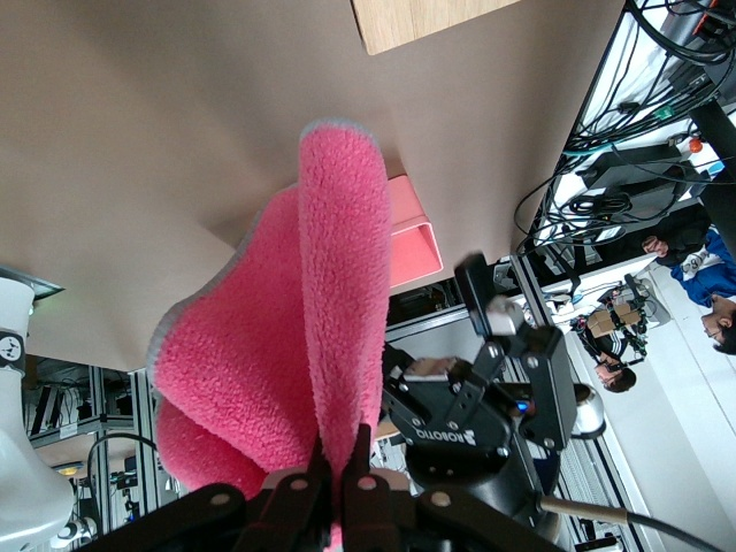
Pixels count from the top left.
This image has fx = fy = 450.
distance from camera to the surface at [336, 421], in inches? 5.2
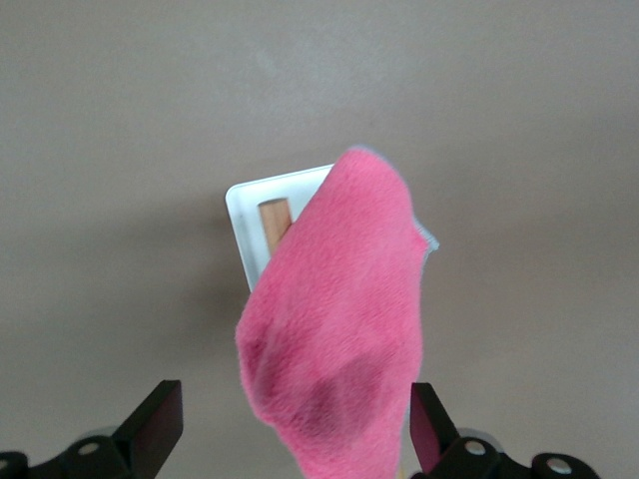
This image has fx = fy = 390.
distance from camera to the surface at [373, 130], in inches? 12.1
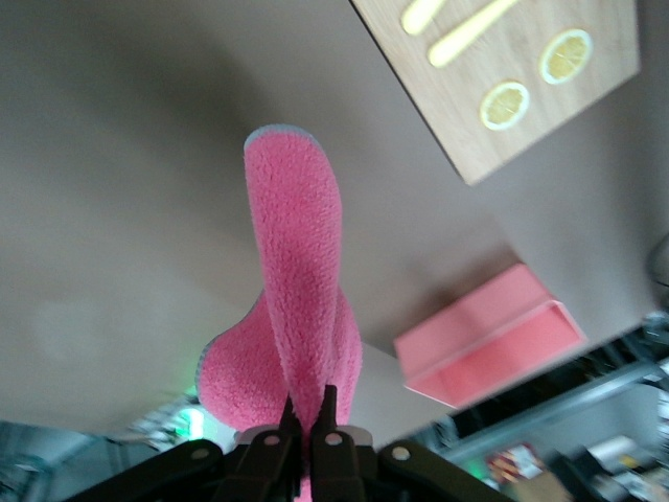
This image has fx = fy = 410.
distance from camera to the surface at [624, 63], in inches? 18.7
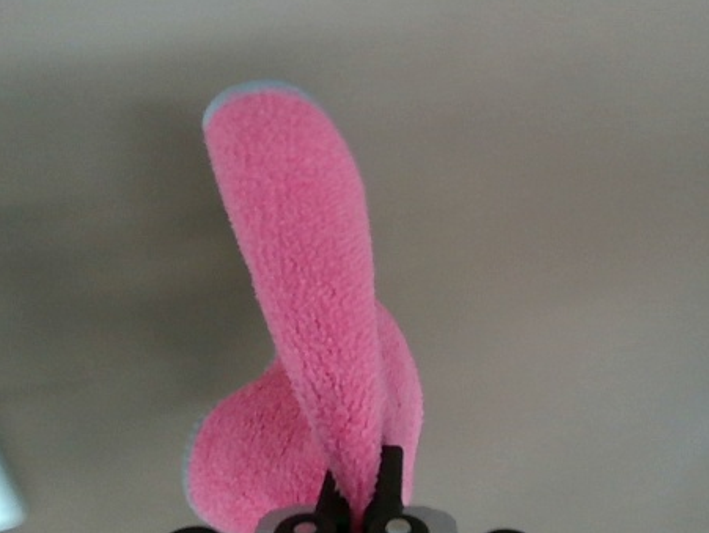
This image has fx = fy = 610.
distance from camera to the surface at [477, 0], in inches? 15.0
